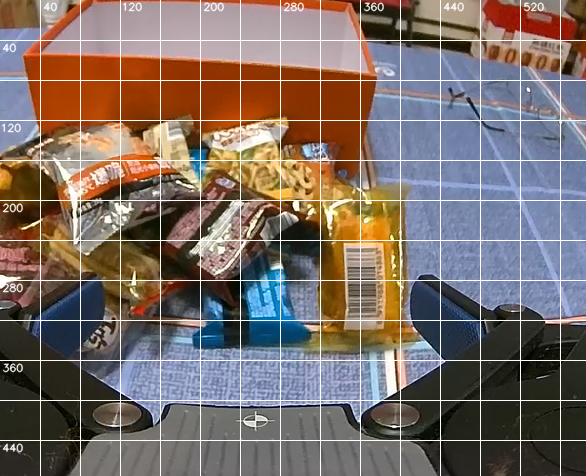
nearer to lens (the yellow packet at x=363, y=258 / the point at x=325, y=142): the yellow packet at x=363, y=258
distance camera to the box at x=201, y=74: 0.329 m
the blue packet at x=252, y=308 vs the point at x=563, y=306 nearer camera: the blue packet at x=252, y=308
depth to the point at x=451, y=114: 0.507 m
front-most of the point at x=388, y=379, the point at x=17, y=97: the point at x=388, y=379
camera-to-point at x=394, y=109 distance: 0.498 m
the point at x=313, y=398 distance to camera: 0.268 m
